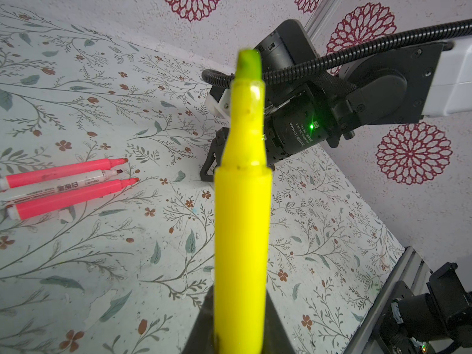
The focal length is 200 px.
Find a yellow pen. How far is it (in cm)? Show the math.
Position in the image: (253, 198)
Edges: (215, 206), (270, 206)
Size in pixels = 270 - 215 = 55 px
True size ≈ 1.5 cm
Distance from the camera = focal length * true size / size in pixels = 200 * 1.5 / 55 = 5.5 cm
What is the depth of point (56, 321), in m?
0.172
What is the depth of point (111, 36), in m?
0.474
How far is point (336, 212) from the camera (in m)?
0.511
